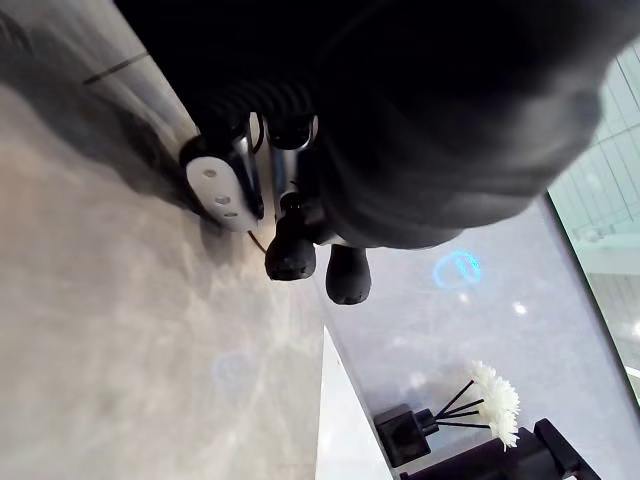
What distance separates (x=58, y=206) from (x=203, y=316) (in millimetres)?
43

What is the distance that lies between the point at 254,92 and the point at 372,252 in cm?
32.7

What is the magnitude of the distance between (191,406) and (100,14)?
9.8cm

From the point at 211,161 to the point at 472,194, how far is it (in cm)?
6.6

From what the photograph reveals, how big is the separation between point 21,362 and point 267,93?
72 mm

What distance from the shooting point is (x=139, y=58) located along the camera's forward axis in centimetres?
8.6

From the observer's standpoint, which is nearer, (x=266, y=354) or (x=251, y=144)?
(x=251, y=144)

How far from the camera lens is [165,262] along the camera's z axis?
0.074m

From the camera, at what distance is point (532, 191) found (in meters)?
0.060

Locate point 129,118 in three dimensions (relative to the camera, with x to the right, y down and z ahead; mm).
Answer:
(-49, -32, 74)

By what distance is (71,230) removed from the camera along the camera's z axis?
0.051 metres

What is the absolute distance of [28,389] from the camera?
0.038 metres

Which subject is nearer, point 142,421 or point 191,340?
point 142,421

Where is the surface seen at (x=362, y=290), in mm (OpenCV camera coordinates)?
(13, 15, 115)

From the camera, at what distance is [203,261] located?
0.305 ft

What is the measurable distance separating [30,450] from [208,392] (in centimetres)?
4.2

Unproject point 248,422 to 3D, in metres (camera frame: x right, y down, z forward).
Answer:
(-0.025, 0.053, 0.093)

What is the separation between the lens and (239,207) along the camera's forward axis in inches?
4.07

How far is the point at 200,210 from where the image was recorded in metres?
0.101

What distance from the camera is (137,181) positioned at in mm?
74

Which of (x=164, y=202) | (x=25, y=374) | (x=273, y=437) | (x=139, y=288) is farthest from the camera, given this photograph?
(x=273, y=437)

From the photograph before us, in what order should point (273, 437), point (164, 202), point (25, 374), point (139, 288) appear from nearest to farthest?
1. point (25, 374)
2. point (139, 288)
3. point (164, 202)
4. point (273, 437)
